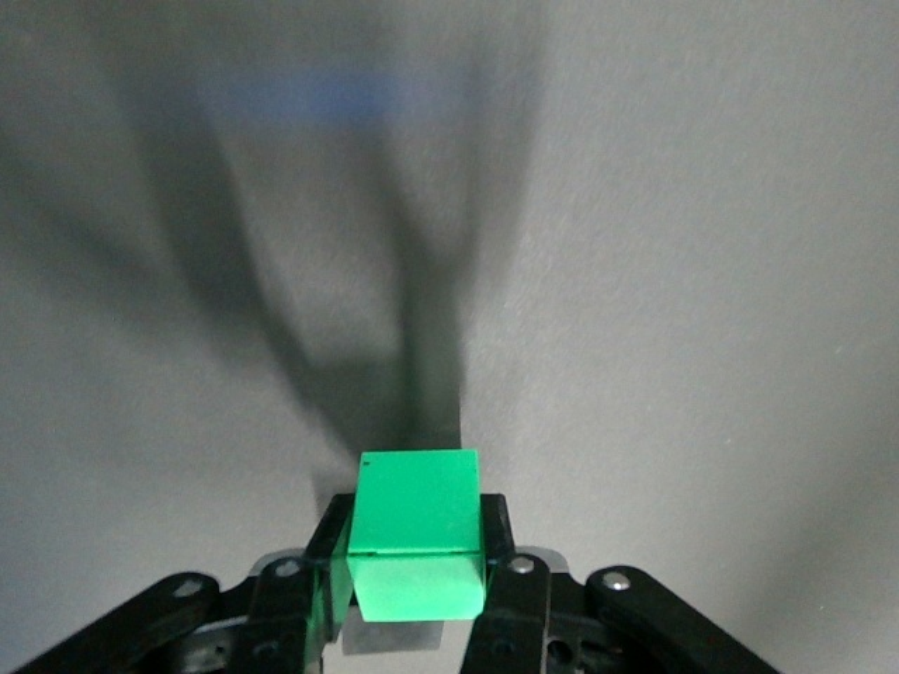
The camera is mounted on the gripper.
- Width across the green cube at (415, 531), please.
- 1.3 in
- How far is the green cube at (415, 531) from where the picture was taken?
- 5.5 in
